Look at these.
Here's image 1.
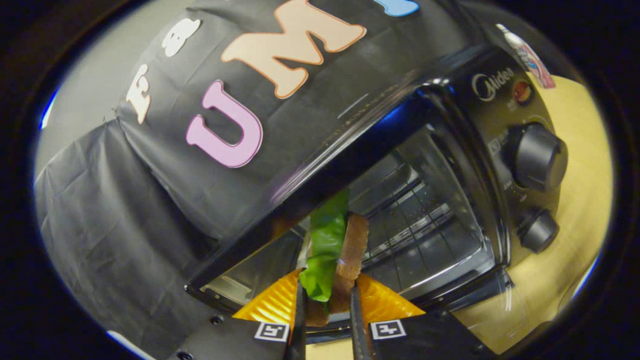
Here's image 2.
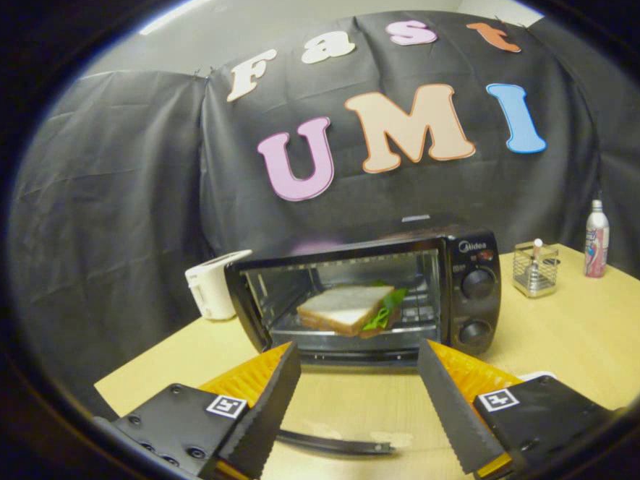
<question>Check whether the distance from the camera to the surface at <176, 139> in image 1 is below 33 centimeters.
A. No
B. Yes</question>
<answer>A. No</answer>
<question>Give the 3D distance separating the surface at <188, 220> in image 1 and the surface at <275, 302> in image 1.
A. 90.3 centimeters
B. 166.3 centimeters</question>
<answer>A. 90.3 centimeters</answer>
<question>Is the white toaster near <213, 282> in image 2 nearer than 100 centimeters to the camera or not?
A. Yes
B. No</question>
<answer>A. Yes</answer>
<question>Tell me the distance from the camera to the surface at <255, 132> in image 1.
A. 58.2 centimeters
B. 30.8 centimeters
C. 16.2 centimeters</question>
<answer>A. 58.2 centimeters</answer>
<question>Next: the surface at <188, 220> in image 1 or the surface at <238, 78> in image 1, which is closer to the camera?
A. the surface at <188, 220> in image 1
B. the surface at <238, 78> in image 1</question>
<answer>B. the surface at <238, 78> in image 1</answer>
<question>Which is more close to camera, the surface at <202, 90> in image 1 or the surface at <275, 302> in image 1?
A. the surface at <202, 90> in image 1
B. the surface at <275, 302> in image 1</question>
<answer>B. the surface at <275, 302> in image 1</answer>
